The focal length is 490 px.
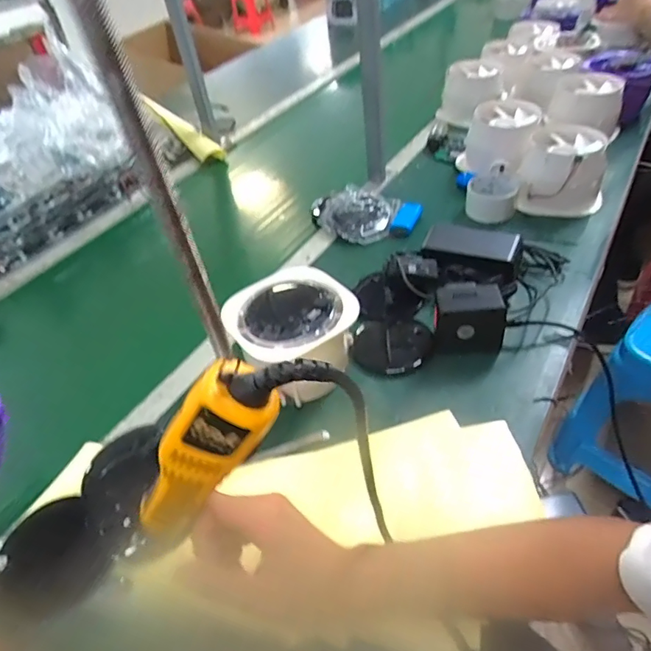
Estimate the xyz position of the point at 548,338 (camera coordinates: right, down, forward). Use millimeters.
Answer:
(278, 16, 608)

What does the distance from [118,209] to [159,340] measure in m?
0.273

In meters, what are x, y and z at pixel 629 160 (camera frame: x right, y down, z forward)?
(0.545, -0.297, 0.876)

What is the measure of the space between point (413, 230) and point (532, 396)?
36.1 cm

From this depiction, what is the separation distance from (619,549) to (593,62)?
1000mm

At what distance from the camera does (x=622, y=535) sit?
1.318 feet

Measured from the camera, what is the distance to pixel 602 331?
144.7 cm

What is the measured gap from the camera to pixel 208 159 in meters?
1.120

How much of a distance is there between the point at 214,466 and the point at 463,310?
389 millimetres

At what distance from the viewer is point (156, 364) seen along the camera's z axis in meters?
1.019

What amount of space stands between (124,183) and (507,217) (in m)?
0.739

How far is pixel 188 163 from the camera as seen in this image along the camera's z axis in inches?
44.54

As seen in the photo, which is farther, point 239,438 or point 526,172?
point 526,172

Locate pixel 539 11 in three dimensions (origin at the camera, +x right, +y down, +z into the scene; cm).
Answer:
(55.0, -80.8, 125.5)

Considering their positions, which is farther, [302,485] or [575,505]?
[575,505]

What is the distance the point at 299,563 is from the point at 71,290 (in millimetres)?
756

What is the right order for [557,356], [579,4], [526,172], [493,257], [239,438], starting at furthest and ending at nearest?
[579,4], [526,172], [493,257], [557,356], [239,438]

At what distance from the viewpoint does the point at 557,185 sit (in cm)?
77.5

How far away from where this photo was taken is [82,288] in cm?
91.6

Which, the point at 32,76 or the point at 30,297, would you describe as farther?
the point at 32,76

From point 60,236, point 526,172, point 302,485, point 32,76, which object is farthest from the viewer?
point 32,76

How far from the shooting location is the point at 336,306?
21.96 inches

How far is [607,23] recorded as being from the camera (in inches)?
45.14
